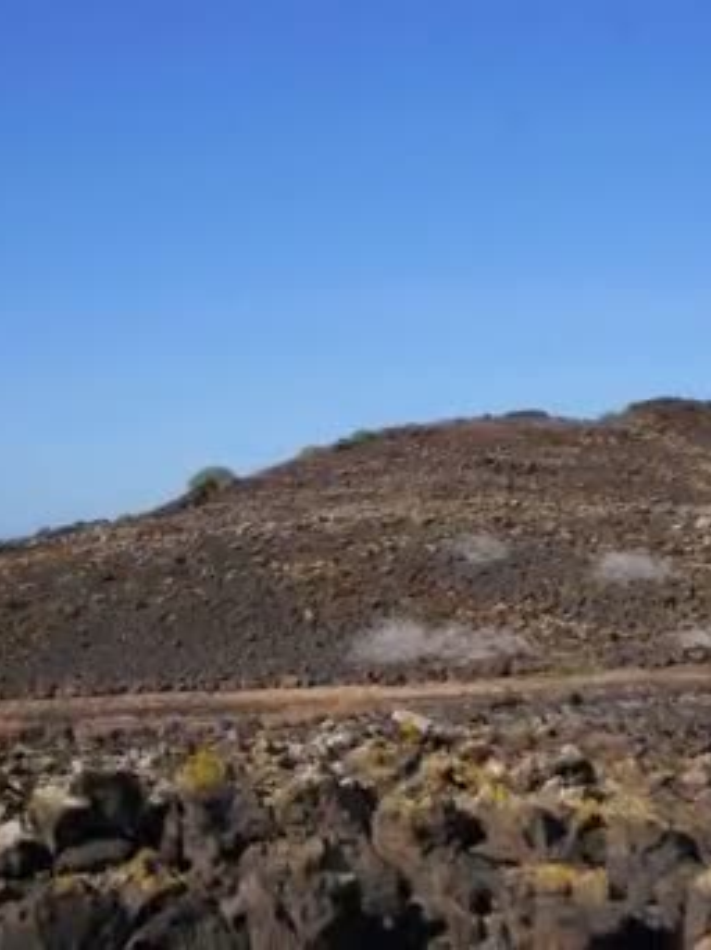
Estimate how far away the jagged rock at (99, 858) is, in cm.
671.5
